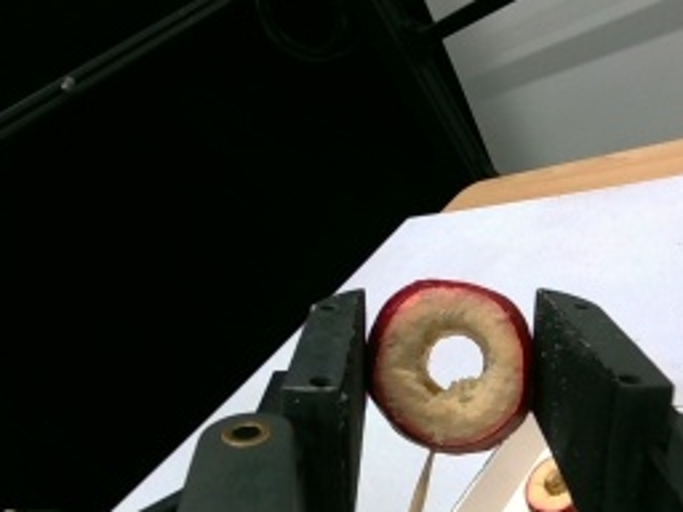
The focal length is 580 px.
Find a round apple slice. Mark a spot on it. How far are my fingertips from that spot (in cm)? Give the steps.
Where the fingertips would meet: at (447, 334), depth: about 11.2 cm
Round apple slice: at (460, 417), depth: about 8.1 cm
Ahead = object depth - fingertip depth = 8.1 - 11.2 = -3.1 cm
Right of the fingertips: about -0.1 cm
Down from the fingertips: about 1.0 cm
Distance = sqrt(ahead^2 + right^2 + down^2) = sqrt((-3.1)^2 + (-0.1)^2 + 1.0^2) = 3.3 cm
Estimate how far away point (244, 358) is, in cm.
125.4
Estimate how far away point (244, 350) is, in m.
1.252
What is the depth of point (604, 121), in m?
1.613
